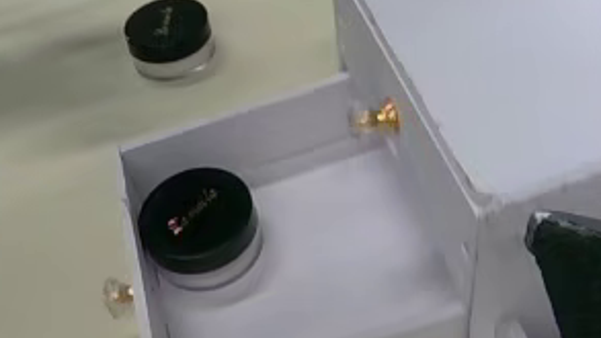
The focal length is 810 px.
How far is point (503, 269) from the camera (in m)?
0.256
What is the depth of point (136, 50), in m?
0.487
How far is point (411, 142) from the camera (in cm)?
29.2
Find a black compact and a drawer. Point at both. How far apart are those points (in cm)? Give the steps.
Black compact: pixel (197, 224), depth ≈ 35.9 cm
Drawer: pixel (368, 279), depth ≈ 35.5 cm
Offset in the image plane ≈ 7.9 cm
Depth offset = 35.9 − 35.5 = 0.4 cm
Distance = √(offset in the image plane² + depth offset²) = √(7.9² + 0.4²) = 7.9 cm
